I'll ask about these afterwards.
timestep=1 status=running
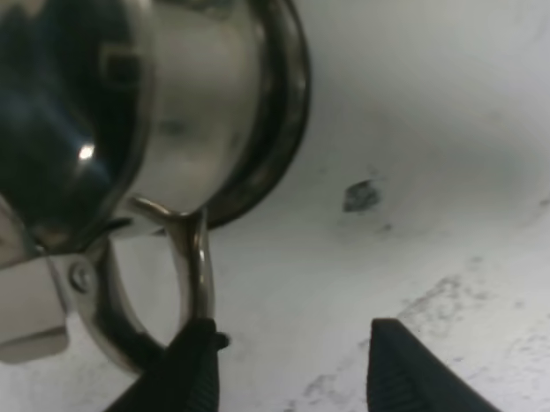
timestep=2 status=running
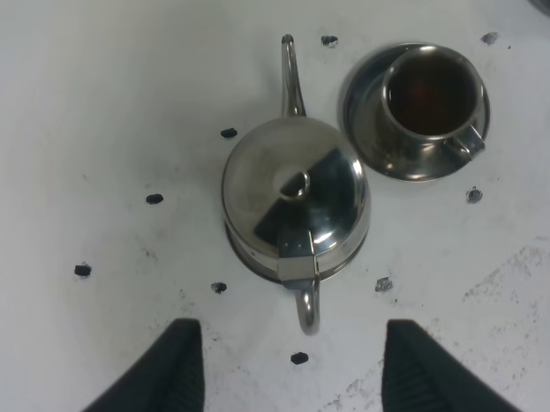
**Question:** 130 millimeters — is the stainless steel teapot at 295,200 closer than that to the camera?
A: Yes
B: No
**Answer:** B: No

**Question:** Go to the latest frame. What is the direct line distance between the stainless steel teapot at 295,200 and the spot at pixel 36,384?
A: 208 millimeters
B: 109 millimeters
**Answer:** A: 208 millimeters

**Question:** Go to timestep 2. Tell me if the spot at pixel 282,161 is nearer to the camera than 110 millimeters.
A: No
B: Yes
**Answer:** A: No

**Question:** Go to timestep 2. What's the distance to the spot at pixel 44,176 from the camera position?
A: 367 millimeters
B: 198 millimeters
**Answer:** A: 367 millimeters

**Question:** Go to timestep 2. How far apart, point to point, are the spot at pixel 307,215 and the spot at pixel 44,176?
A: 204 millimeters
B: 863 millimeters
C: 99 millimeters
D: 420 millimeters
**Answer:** A: 204 millimeters

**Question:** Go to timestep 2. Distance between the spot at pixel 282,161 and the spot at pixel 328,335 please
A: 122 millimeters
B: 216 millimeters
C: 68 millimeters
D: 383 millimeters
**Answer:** A: 122 millimeters

